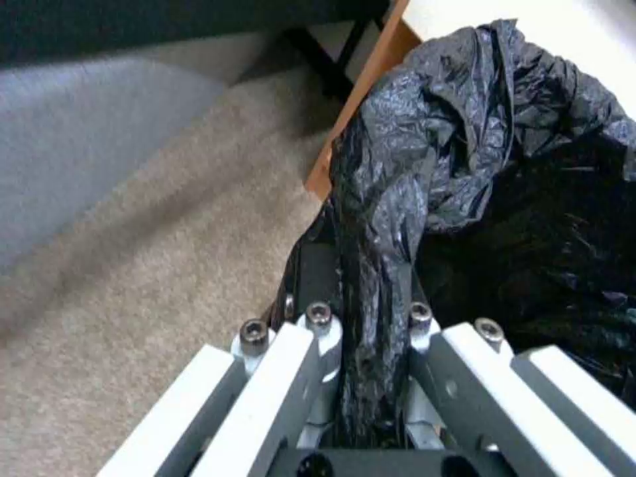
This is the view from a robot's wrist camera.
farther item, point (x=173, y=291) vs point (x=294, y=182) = Point (x=294, y=182).
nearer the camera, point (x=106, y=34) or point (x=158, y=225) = Point (x=106, y=34).
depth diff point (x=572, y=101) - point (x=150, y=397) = -163 millimeters.
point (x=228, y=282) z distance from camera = 435 millimeters.
